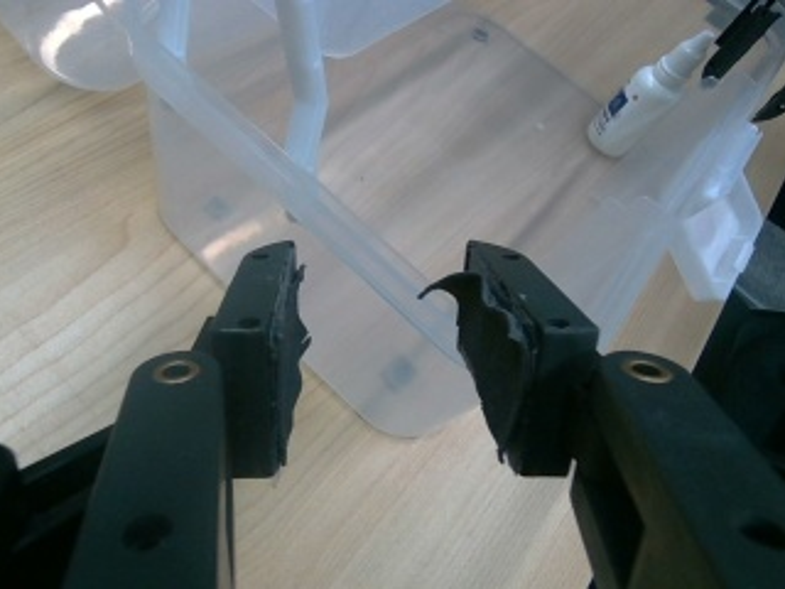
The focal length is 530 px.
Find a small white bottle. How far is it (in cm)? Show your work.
Position in the image: (639, 99)
Opposite edges: (635, 73), (670, 107)
Apparent size = sqrt((670 - 635)^2 + (107 - 73)^2) = 49 px
Real size: about 2.9 cm
Distance from the camera = focal length * real size / apparent size = 530 * 2.9 / 49 = 31.4 cm
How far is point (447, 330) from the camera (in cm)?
14.7
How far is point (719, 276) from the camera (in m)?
0.228
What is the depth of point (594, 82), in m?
0.398
